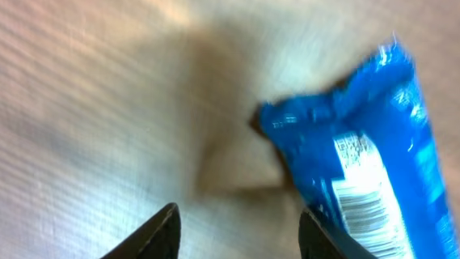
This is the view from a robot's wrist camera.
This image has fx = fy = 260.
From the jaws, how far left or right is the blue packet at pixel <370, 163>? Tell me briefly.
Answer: 4.8 centimeters to the right, roughly.
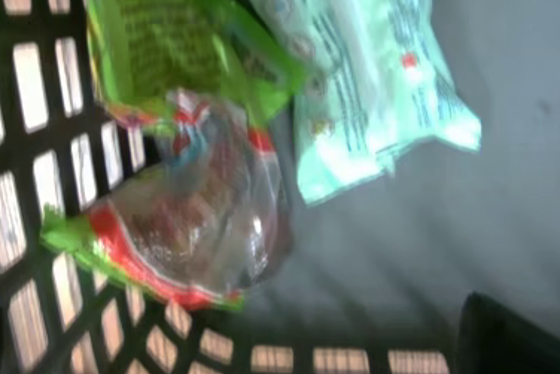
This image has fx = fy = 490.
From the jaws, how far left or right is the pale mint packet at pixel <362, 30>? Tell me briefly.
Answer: 5.4 centimeters to the right, roughly.
